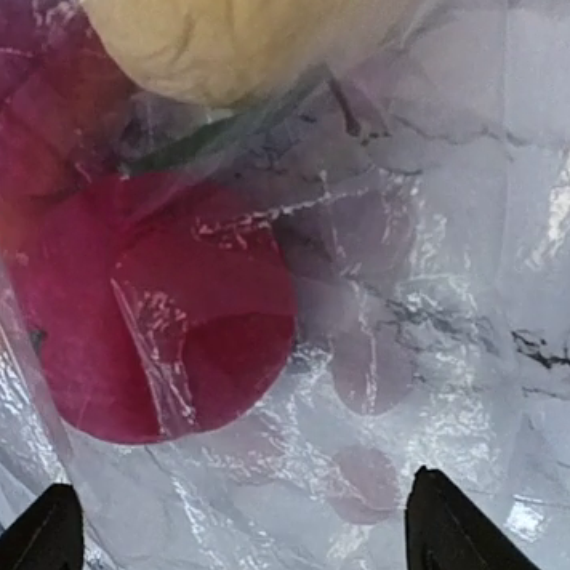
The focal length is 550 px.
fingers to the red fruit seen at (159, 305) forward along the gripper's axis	4.3 centimeters
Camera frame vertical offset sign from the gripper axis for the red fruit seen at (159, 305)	up
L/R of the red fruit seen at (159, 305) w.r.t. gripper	left
